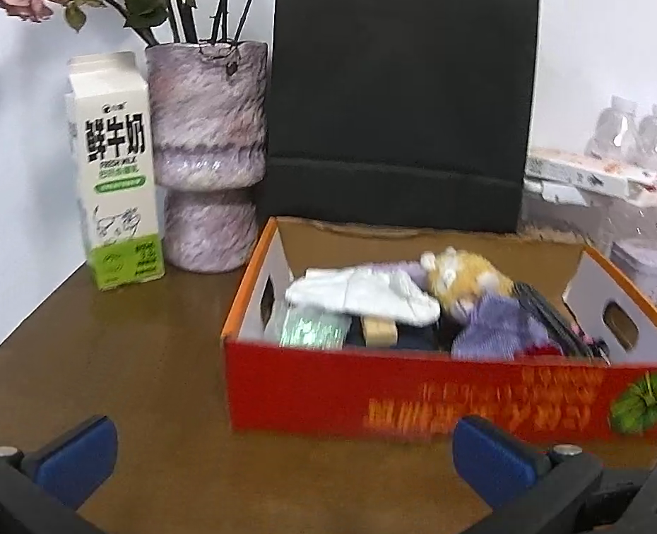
(1) Guess how far the brown table at pixel x=148, y=384 is from the lens. Tell me briefly.
Solution: The depth is 36.5 cm.
(2) What is the depth value of the yellow plush toy at pixel x=462, y=275? Tell me briefly.
Solution: Approximately 39.1 cm.
(3) please estimate depth for the spot at pixel x=510, y=17
Tell me briefly.
Solution: 43.1 cm or so.
(4) depth of the black paper bag at pixel x=402, y=102
Tell me briefly.
Solution: Around 47.8 cm.
(5) Looking at this photo, what's the depth of the white cloth at pixel x=359, y=289? Tell me briefly.
Solution: Close to 38.7 cm.
(6) Which one is closer up, the spot at pixel x=518, y=377 or the milk carton at pixel x=116, y=172? Tell me briefly.
Solution: Closer: the spot at pixel x=518, y=377
